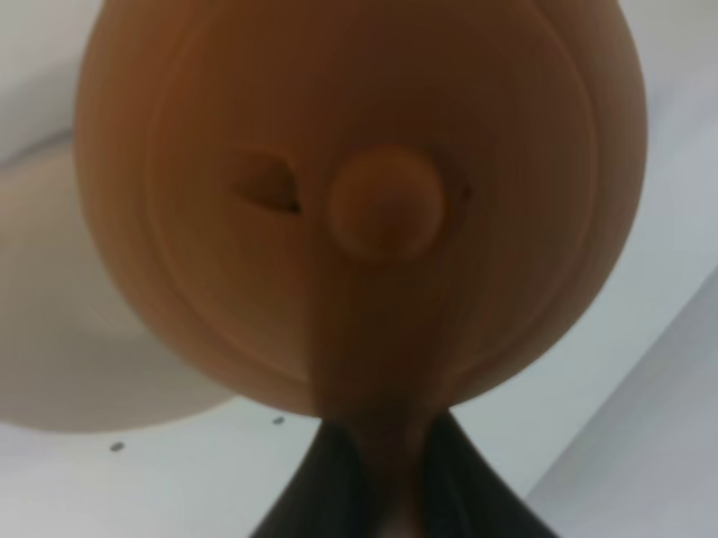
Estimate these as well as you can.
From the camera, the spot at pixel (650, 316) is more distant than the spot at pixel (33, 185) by 175 millimeters.
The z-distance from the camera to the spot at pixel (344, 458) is 98 millimeters.
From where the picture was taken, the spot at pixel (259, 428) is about 273 millimeters away.
